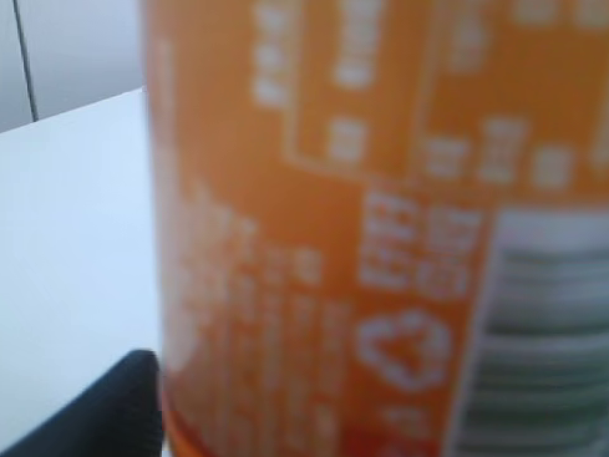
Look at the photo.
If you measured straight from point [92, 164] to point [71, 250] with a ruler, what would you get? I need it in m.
About 0.091 m, straight-line.
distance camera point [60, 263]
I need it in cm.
I'd estimate 31.4 cm.
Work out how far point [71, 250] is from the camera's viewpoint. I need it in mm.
324 mm or so.
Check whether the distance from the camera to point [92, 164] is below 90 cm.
yes
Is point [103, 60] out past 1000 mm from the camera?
no
